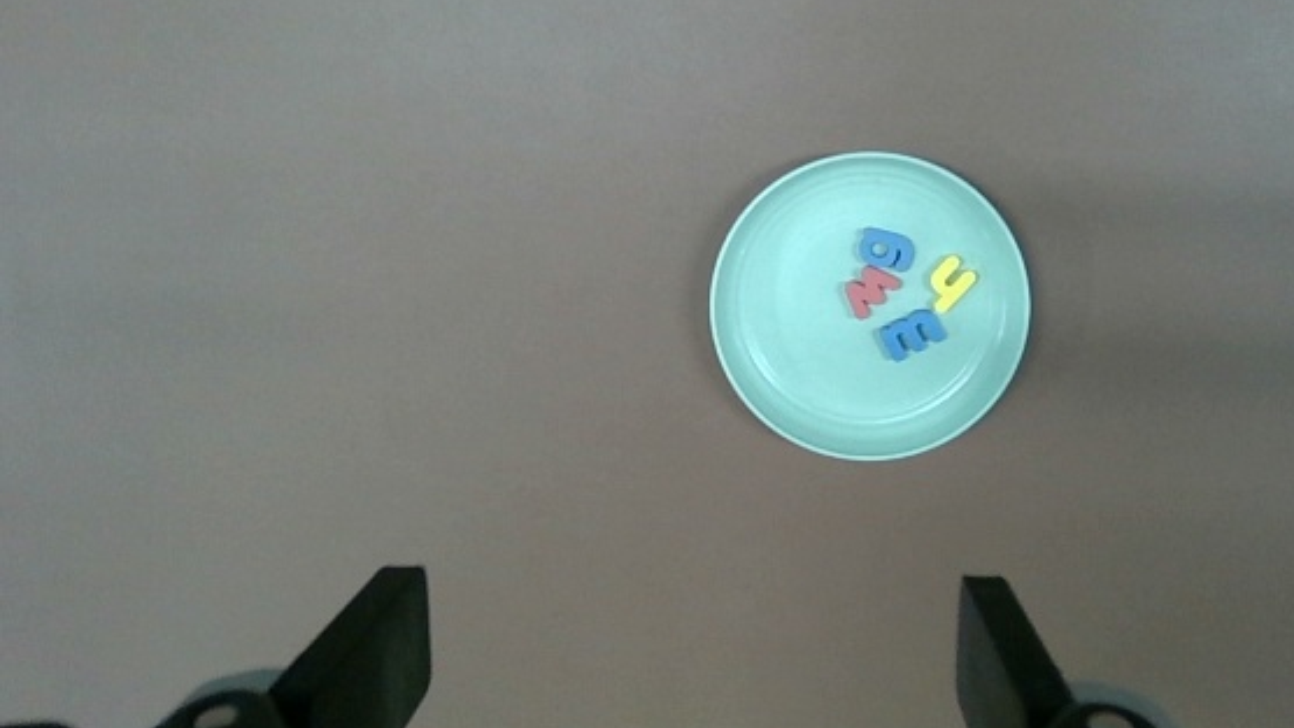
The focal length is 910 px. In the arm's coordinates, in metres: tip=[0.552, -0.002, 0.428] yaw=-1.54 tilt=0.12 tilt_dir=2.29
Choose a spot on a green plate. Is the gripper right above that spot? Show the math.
Green plate: pixel (783, 352)
Going straight down, the gripper lands at: (797, 266)
Error right in the picture ~ -0.011 m
Error up in the picture ~ -0.058 m
Picture right, in the arm's axes = (cos(yaw), sin(yaw)) = (cos(-1.54), sin(-1.54)) = (0.031, -1.000)
Picture up, in the arm's axes = (-sin(yaw), cos(yaw)) = (1.000, 0.031)
Move = error right * picture right + error up * picture up = -0.011 * (0.031, -1.000) + (-0.058) * (1.000, 0.031) = (-0.058, 0.009) m
New position = tip + move = (0.552, -0.002) + (-0.058, 0.009) = (0.494, 0.007) m
Distance to move = sqrt((-0.058)**2 + 0.009**2) = 0.059 m
Lined up (within 0.02 m)? 0.059 >= 0.02, so no
